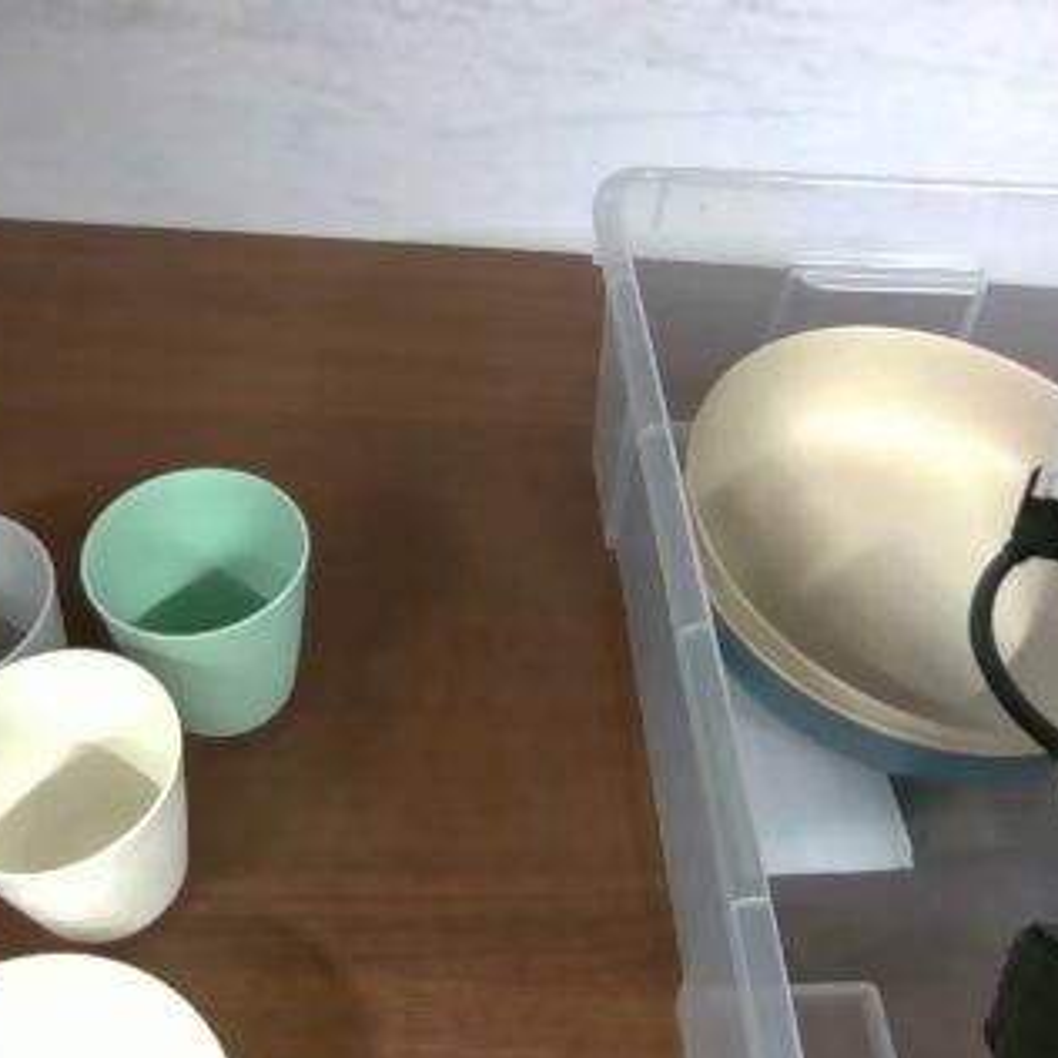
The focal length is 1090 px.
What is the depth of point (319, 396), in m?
0.55
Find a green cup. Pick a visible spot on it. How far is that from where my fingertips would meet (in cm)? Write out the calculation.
Where the fingertips would meet: pixel (476, 989), depth ≈ 9.5 cm
Green cup: pixel (199, 537), depth ≈ 41.3 cm
Ahead = object depth - fingertip depth = 41.3 - 9.5 = 31.8 cm
Right of the fingertips ≈ -10.8 cm
Down from the fingertips ≈ -5.9 cm
Total distance = √(ahead² + right² + down²) = √(31.8² + (-10.8)² + (-5.9)²) = 34.1 cm
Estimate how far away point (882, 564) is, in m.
0.48
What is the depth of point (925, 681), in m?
0.45
